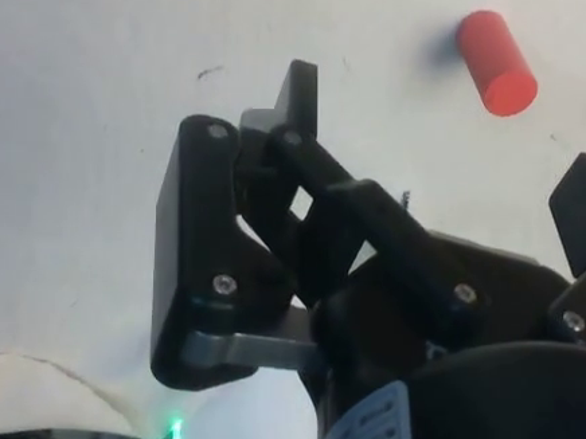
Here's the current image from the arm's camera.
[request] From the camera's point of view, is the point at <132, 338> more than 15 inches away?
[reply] Yes.
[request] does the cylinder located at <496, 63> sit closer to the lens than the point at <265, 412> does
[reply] Yes.
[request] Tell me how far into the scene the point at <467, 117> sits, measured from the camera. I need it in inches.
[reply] ~19.9 inches.
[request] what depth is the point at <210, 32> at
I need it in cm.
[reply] ~45.2 centimeters.
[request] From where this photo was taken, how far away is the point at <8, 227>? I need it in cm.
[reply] ~53.5 centimeters.
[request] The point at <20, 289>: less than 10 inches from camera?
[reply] No.
